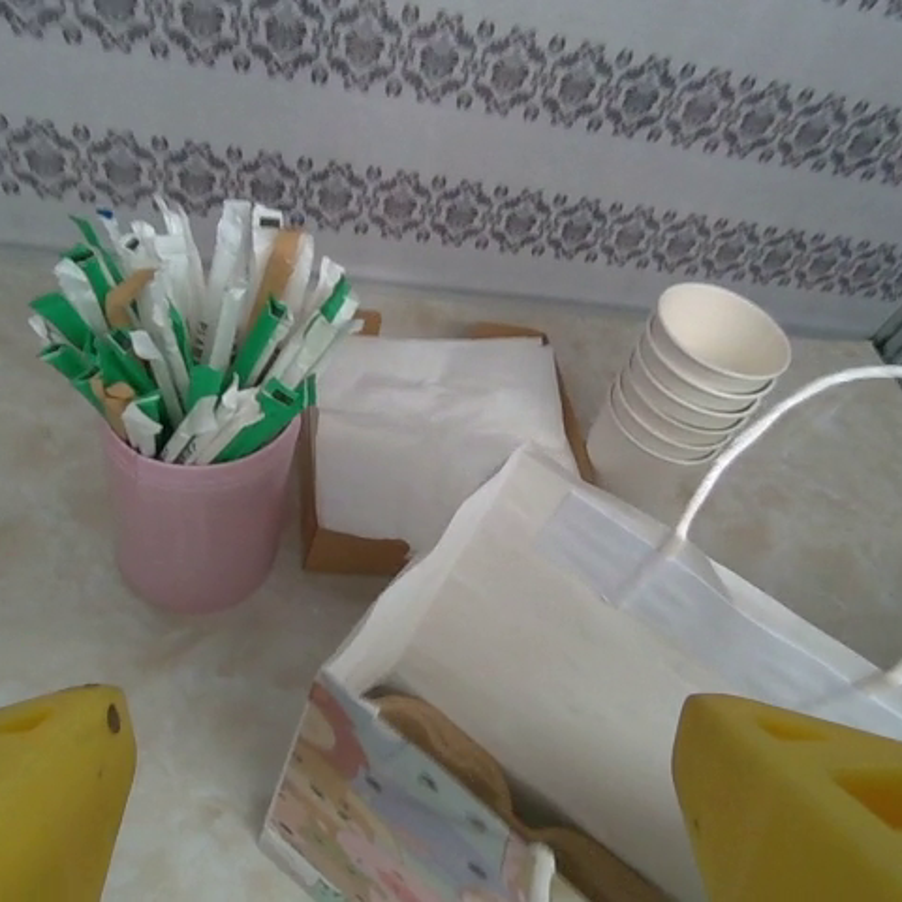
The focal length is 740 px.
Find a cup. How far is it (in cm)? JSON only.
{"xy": [718, 339], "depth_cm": 47.8}
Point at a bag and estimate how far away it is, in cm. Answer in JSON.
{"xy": [559, 637], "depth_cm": 31.7}
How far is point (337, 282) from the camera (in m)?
0.35
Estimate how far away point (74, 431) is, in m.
0.53
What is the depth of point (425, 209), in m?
0.68
